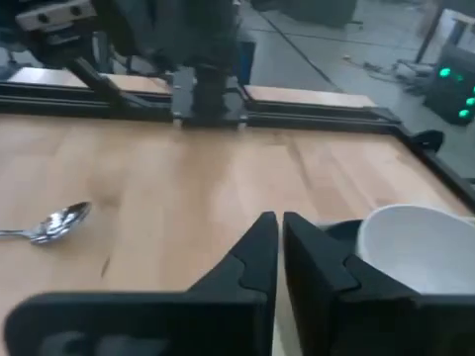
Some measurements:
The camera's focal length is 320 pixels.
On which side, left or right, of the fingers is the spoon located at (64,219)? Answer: Relative to my fingers, the spoon located at (64,219) is on my left.
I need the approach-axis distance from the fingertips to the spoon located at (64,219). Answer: In the pointing direction, the distance still to close between the jaws and the spoon located at (64,219) is 178 mm.
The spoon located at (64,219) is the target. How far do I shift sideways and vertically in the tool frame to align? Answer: To line the gripper up with the spoon located at (64,219) in its own frame, it should move 192 mm left and 91 mm down.
